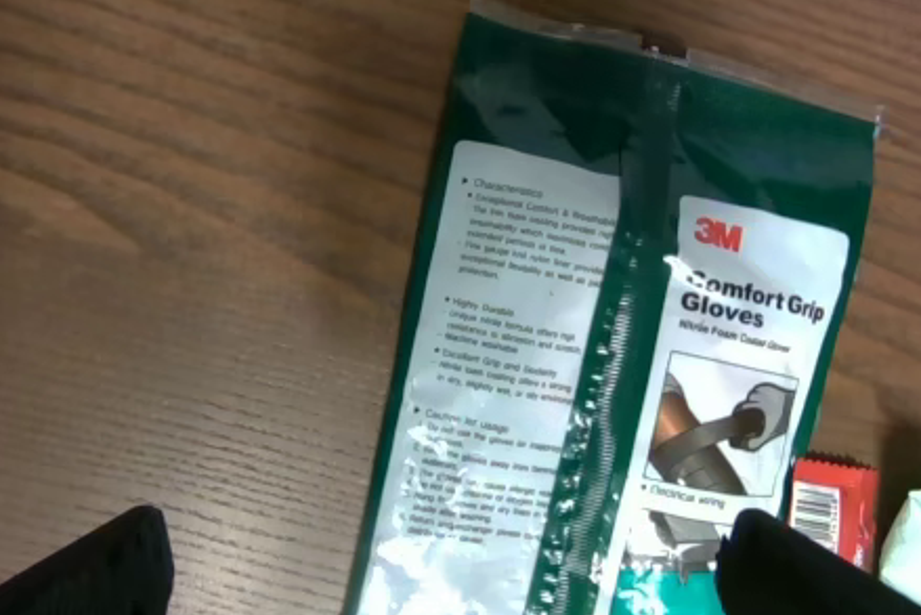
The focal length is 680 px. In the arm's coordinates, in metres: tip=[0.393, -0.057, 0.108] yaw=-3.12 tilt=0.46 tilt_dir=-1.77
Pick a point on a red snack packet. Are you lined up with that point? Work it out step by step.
Red snack packet: pixel (836, 488)
Going straight down, the gripper lands at: (404, 417)
Offset right in the picture ≈ 0.140 m
Offset up in the picture ≈ -0.026 m
Picture right, in the arm's axes = (cos(yaw), sin(yaw)) = (cos(-3.12), sin(-3.12)) = (-1.000, -0.022)
Picture up, in the arm's axes = (-sin(yaw), cos(yaw)) = (0.022, -1.000)
Move = offset right * picture right + offset up * picture up = 0.140 * (-1.000, -0.022) + (-0.026) * (0.022, -1.000) = (-0.141, 0.023) m
Target = tip + move = (0.393, -0.057) + (-0.141, 0.023) = (0.252, -0.034) m
Length of the move = sqrt((-0.141)^2 + 0.023^2) = 0.143 m
Lined up (within 0.02 m)? 0.143 >= 0.02, so no
